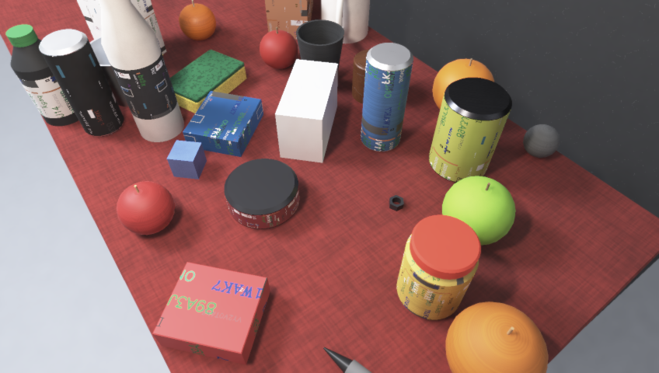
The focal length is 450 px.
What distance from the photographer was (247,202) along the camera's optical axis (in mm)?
493

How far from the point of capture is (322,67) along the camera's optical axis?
591 mm

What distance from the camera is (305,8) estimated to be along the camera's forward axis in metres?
0.724

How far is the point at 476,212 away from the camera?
1.484 feet

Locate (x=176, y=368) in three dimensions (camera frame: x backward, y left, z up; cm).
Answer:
(-41.2, 14.0, -16.8)

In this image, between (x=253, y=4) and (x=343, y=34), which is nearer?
(x=343, y=34)

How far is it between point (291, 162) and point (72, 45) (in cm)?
28.6

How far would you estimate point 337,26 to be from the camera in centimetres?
64.2

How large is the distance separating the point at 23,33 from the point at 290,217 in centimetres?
39.2

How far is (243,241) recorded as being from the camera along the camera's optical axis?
502 millimetres

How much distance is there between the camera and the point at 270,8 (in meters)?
0.728

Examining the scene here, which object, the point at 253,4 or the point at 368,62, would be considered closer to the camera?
the point at 368,62

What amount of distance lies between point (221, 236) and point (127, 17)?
26.0 cm

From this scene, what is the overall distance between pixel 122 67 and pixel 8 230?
1.476 meters

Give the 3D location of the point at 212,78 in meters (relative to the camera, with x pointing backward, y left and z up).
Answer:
(-0.646, 0.169, 0.155)

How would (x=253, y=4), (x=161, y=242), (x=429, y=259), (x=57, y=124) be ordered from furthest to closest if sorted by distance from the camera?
(x=253, y=4) → (x=57, y=124) → (x=161, y=242) → (x=429, y=259)

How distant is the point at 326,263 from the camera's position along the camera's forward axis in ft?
1.589

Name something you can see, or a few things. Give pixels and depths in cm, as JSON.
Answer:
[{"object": "box", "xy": [224, 123], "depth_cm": 58.7}, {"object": "can", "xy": [82, 81], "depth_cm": 54.2}, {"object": "block", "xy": [307, 110], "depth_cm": 53.5}, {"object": "nut", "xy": [396, 200], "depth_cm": 53.6}]
